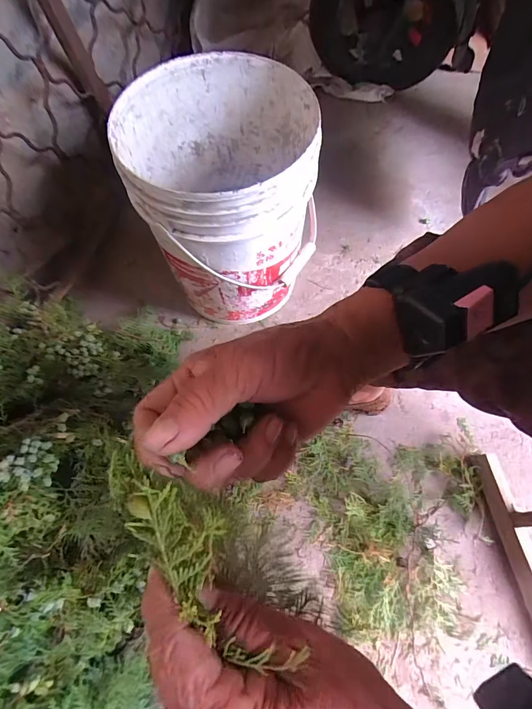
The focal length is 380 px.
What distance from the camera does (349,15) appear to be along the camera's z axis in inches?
29.12

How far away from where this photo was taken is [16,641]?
47.6 cm

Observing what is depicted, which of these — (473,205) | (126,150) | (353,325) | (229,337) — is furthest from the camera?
(229,337)

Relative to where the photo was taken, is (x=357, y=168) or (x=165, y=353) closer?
(x=165, y=353)

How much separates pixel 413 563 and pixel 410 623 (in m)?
0.078

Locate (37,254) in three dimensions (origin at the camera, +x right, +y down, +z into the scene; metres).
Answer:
(-0.441, -0.192, 0.729)

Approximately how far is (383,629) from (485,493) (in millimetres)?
259

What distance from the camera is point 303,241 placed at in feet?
2.222

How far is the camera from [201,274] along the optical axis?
2.010ft

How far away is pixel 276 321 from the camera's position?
774 millimetres

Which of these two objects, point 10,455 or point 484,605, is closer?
point 10,455

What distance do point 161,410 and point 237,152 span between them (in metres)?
0.615

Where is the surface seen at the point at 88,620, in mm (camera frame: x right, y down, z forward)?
(-243, 364, 516)

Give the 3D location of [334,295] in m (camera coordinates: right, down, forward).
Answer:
(0.143, -0.123, 0.785)

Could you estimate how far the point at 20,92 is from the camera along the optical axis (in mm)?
692

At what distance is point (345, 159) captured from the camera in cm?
87.7

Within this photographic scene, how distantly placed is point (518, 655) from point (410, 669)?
0.154 metres

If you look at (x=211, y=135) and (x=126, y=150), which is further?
(x=211, y=135)

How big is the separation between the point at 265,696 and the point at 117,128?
0.620 metres

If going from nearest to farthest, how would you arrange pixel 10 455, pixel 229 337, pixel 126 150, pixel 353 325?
pixel 353 325
pixel 10 455
pixel 126 150
pixel 229 337

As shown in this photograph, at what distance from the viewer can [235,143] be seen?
658 mm

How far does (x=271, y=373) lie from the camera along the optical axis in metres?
0.187

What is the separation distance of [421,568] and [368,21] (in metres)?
0.988
